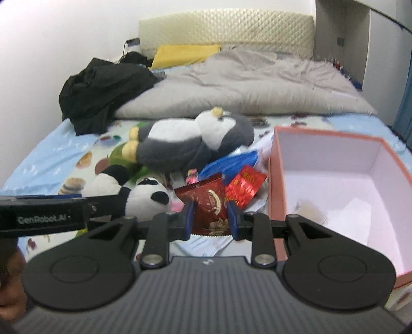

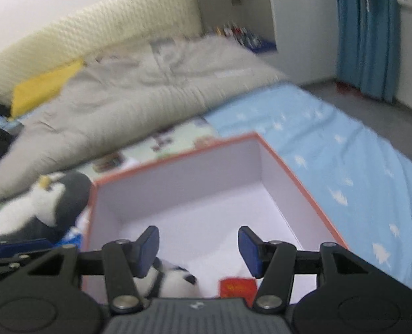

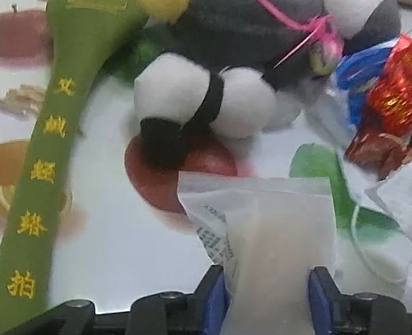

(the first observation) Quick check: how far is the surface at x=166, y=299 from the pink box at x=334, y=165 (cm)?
50.4 cm
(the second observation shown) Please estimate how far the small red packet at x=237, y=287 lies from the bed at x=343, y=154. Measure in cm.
40.4 cm
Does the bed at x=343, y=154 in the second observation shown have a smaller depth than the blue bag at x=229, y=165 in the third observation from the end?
No
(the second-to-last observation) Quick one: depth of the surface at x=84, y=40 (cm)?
156.2 cm
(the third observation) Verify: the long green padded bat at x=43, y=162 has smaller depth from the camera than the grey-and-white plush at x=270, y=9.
Yes
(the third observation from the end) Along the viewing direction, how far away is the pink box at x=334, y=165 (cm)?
41.5 cm
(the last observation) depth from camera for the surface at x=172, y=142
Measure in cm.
30.9 cm
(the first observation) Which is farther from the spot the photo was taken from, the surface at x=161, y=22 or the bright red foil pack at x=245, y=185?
The surface at x=161, y=22
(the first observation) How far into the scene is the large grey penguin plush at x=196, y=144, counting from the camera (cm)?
44.1 cm
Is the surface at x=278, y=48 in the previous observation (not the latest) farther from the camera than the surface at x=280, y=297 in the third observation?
Yes
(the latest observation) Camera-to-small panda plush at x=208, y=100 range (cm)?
30.5 cm
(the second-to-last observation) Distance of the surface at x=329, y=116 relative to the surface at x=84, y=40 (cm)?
179.6 cm
